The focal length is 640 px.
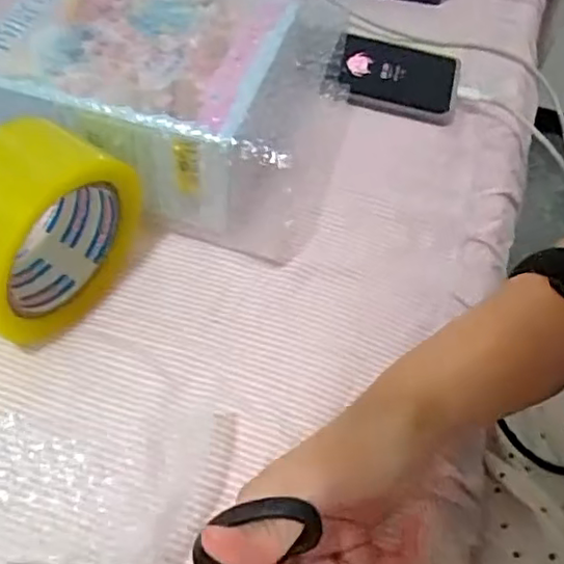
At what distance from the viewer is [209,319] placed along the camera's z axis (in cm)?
37.4

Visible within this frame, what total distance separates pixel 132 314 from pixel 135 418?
6.5 cm

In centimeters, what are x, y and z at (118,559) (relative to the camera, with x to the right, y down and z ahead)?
(-7.4, 12.5, 29.3)

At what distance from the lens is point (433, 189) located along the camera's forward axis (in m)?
0.465

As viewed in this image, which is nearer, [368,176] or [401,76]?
[368,176]

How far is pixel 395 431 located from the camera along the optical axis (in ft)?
0.891

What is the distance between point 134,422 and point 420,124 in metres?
0.311

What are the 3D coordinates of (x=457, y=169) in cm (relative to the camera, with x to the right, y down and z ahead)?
(13.1, -8.4, 48.6)

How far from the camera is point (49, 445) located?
31.7 centimetres

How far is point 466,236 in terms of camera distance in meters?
0.452

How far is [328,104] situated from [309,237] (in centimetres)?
12.5

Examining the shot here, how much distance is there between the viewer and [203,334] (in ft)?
1.208

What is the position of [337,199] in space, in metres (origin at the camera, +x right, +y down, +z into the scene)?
(0.037, -0.056, 0.434)

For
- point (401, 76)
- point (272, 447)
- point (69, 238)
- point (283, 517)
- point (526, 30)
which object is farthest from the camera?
point (526, 30)

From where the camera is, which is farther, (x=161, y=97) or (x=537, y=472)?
(x=537, y=472)

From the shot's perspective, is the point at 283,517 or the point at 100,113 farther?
the point at 100,113

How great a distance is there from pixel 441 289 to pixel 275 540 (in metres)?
0.230

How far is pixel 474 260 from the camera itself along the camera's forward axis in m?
0.441

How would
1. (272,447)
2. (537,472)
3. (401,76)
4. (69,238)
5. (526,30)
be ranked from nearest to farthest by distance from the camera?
1. (272,447)
2. (69,238)
3. (537,472)
4. (401,76)
5. (526,30)

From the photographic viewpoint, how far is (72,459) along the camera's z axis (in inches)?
12.38

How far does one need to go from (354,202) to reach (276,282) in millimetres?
87

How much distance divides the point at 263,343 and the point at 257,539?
0.149m

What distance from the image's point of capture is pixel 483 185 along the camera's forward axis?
1.589ft
